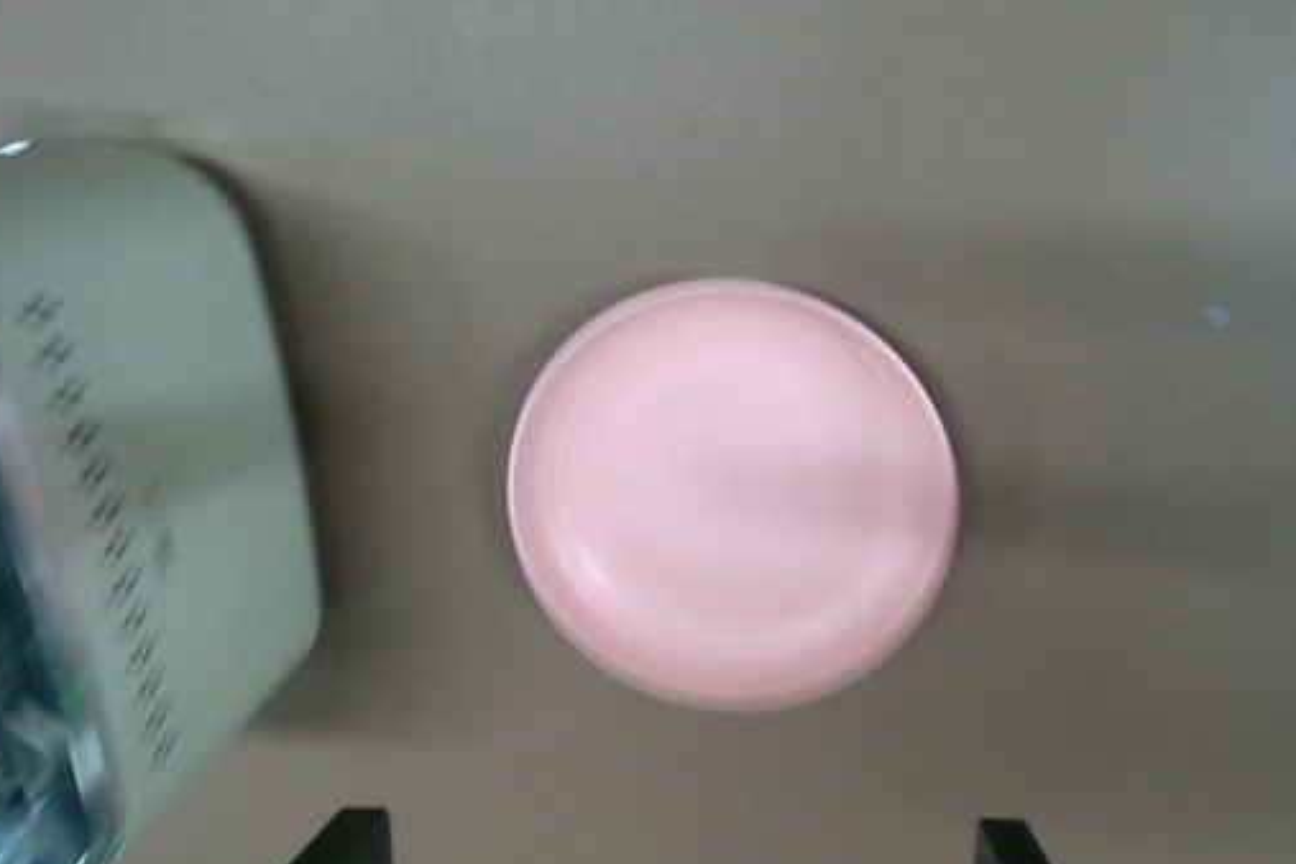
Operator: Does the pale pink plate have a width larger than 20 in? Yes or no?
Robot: No
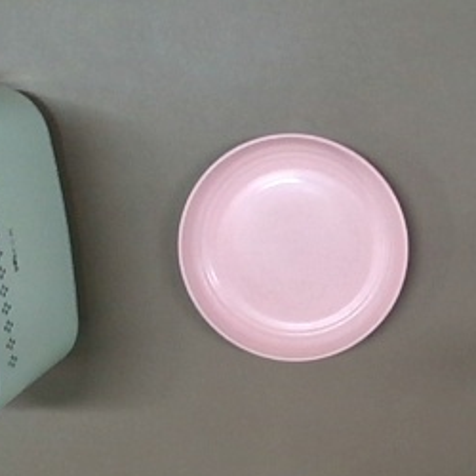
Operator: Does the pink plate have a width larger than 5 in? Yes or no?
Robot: Yes
